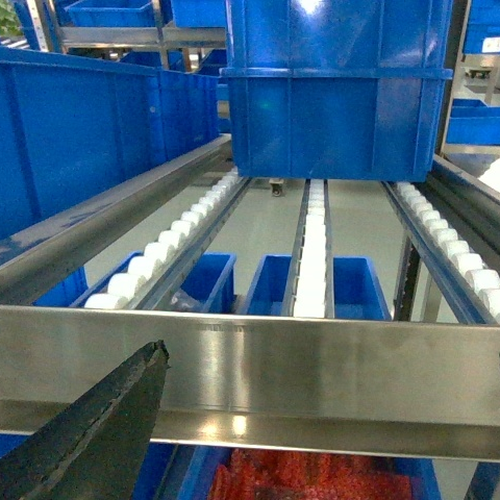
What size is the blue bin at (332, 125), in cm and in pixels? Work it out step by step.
Physical size: about 32.1 cm
Edges: (232, 125), (436, 125)
Size in pixels = 436 - 232 = 204 px
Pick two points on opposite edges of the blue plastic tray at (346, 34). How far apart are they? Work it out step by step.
Physical size: about 31.7 cm
Edges: (229, 34), (446, 34)
Size in pixels = 446 - 229 = 217 px
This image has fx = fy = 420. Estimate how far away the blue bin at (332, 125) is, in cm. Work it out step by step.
Distance = focal length * physical size / size in pixels = 420 * 32.1 / 204 = 66.1 cm
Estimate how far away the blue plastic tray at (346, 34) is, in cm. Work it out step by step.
Distance = focal length * physical size / size in pixels = 420 * 31.7 / 217 = 61.4 cm
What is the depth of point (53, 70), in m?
0.432
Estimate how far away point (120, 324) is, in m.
0.238
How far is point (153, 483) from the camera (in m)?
0.716
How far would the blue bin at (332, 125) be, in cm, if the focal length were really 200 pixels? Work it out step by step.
Distance = focal length * physical size / size in pixels = 200 * 32.1 / 204 = 31.5 cm
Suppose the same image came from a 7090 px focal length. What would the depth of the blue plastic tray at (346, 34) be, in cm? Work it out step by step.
Distance = focal length * physical size / size in pixels = 7090 * 31.7 / 217 = 1035.7 cm
